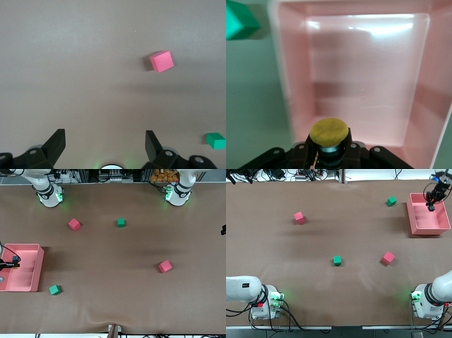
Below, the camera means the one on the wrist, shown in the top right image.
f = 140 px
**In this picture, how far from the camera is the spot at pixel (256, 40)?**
I'd say 28.4 centimetres.

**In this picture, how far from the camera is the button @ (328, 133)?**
I'd say 13.0 centimetres.

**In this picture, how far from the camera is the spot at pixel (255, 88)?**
I'd say 32.9 centimetres.

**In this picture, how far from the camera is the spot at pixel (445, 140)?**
I'd say 31.2 centimetres.

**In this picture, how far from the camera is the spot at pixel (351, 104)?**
I'd say 30.9 centimetres.

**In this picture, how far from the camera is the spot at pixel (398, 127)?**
I'd say 31.4 centimetres.

